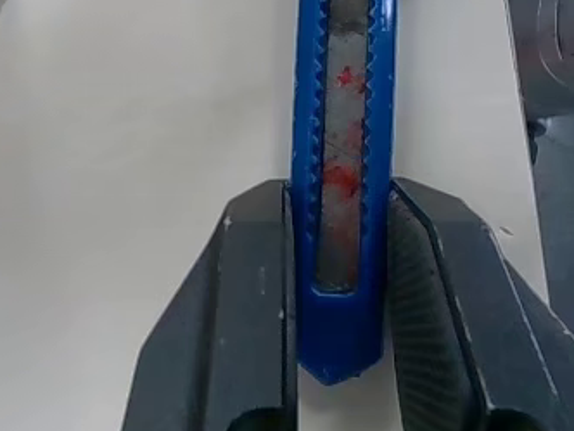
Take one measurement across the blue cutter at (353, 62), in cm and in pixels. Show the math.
Real span ≈ 1.4 cm
Edges: (297, 60), (393, 64)
Span in pixels = √((393 − 297)² + (64 − 60)²) = 96 px
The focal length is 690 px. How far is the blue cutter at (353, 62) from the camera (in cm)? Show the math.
Distance from the camera = focal length × real span ÷ span in pixels = 690 × 1.4 ÷ 96 = 10.1 cm
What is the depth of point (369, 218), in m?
0.09
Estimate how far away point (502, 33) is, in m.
0.11
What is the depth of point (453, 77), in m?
0.11
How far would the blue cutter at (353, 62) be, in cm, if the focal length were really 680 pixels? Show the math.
Distance from the camera = focal length × real span ÷ span in pixels = 680 × 1.4 ÷ 96 = 9.9 cm
